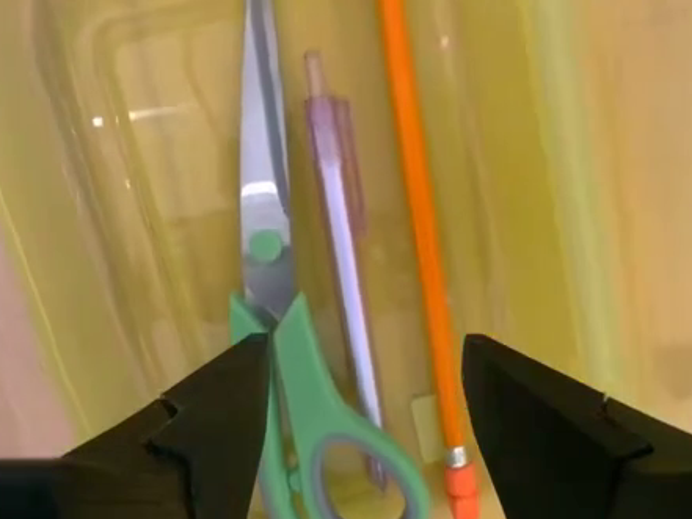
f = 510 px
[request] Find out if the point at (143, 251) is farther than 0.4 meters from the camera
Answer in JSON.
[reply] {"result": false}
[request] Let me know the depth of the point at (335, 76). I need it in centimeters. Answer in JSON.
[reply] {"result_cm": 15.7}
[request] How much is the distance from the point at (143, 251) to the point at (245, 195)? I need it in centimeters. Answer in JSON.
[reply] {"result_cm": 3.6}
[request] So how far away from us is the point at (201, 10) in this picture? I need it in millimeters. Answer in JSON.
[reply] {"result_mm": 149}
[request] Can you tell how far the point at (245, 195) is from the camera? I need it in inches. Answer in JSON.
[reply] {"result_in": 6.0}
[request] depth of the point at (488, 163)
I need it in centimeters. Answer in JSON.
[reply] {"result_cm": 16.4}
